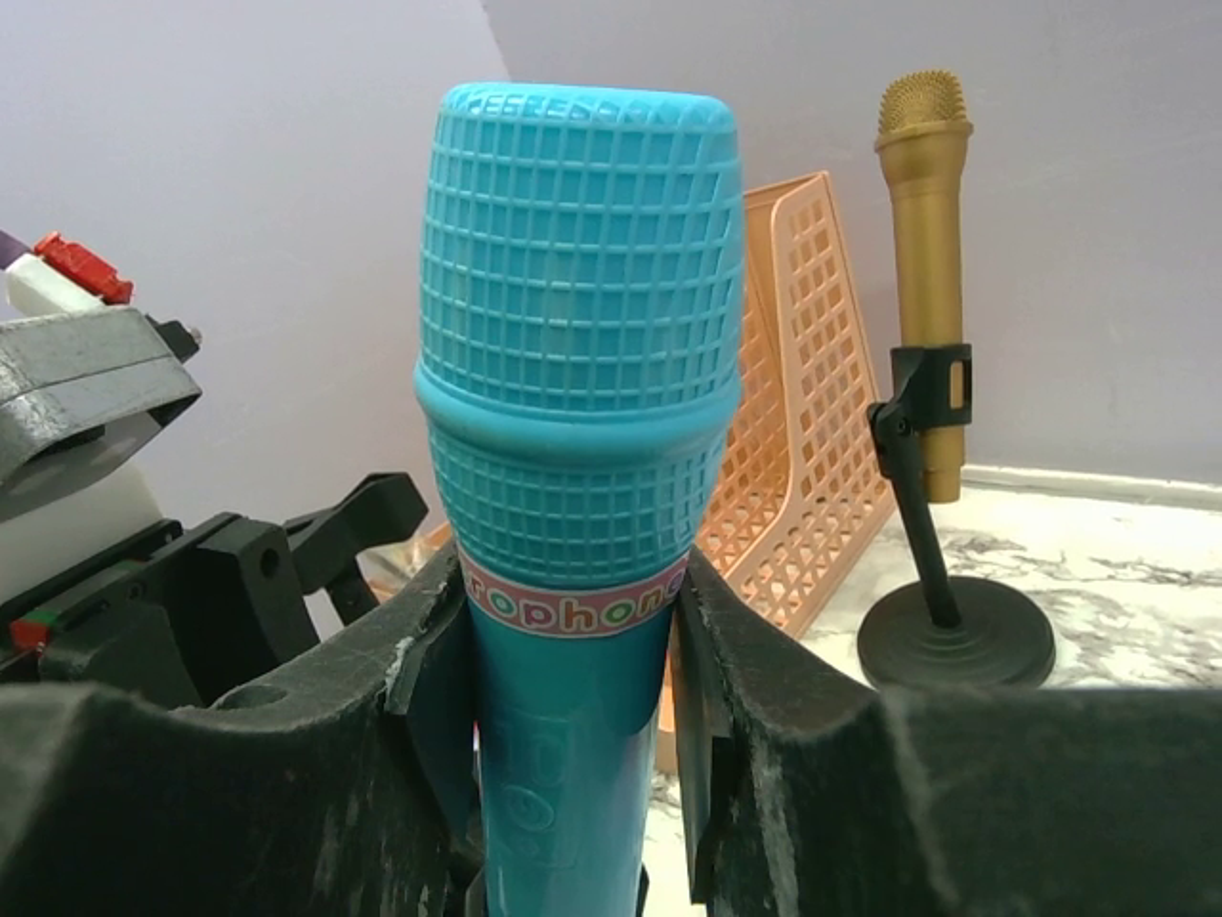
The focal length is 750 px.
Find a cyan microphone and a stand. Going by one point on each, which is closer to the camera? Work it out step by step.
Cyan microphone: at (579, 383), depth ≈ 8.2 cm
Stand: at (948, 629), depth ≈ 43.3 cm
Comparison: 8.2 < 43.3
Closer: cyan microphone
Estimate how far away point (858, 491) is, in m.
0.590
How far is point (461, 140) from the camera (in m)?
0.077
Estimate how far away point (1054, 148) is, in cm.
48.6
